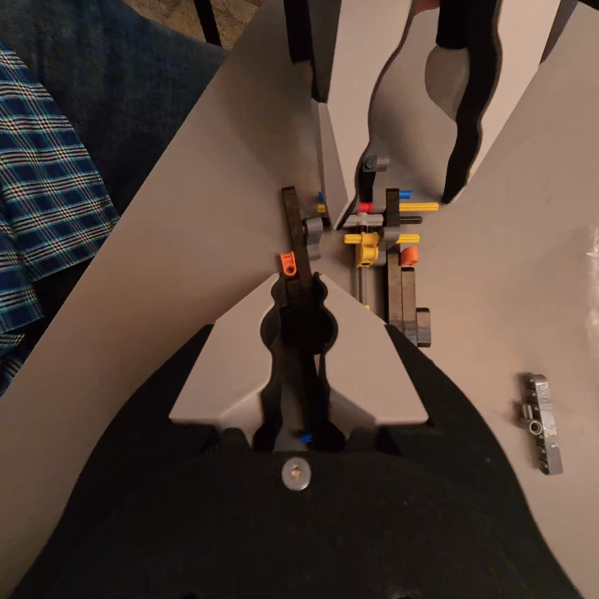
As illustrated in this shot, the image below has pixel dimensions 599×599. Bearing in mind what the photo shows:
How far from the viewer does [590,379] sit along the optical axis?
0.154 meters

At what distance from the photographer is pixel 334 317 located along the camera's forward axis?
9.8 cm

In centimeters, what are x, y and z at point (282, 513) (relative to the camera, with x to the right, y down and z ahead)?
(-0.3, 3.8, 4.4)

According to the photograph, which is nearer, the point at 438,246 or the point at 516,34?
the point at 516,34

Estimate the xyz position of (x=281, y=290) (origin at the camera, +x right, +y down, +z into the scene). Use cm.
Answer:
(-0.9, -0.5, 12.3)

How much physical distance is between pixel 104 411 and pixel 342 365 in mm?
149

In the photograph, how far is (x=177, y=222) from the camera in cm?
15.6

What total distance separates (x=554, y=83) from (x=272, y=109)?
0.194m

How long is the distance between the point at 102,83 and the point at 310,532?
12.18 inches

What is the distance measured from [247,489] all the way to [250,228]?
0.138m

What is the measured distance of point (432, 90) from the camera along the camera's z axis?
0.476ft

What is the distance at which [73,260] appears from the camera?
0.656ft

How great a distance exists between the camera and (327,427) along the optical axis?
14.5 centimetres

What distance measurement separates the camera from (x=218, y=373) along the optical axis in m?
0.074

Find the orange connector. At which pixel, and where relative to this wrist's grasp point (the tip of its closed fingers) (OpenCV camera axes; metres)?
(288, 264), offset (-0.007, -0.006, -0.002)

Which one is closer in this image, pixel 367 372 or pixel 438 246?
pixel 367 372

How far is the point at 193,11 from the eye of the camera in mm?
929

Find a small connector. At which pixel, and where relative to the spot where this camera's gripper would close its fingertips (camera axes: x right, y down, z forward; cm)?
[539,427], offset (13.7, 8.8, -0.9)

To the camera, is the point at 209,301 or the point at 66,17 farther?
the point at 66,17
